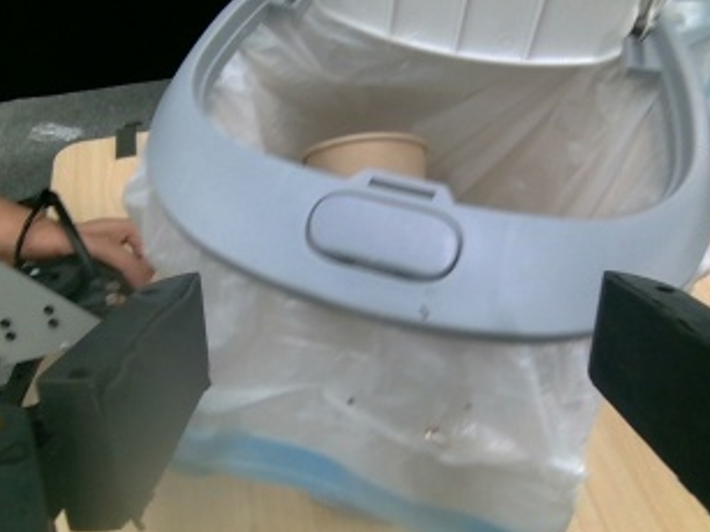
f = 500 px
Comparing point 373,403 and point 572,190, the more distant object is point 572,190.
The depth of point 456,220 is 13.6 cm.
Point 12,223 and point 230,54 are 20.5 cm apart.
